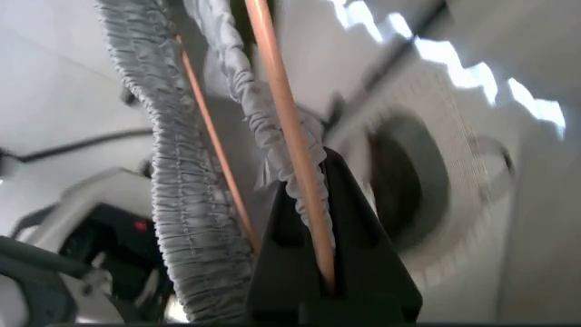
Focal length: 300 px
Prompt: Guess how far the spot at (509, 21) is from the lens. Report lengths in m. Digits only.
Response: 1.112

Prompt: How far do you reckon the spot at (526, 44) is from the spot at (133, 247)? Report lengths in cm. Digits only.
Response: 161.1

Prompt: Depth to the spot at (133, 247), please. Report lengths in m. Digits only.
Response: 0.797

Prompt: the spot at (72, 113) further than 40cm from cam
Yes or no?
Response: Yes.

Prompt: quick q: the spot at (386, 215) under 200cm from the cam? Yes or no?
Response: Yes.

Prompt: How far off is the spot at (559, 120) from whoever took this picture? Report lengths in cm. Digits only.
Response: 135.8

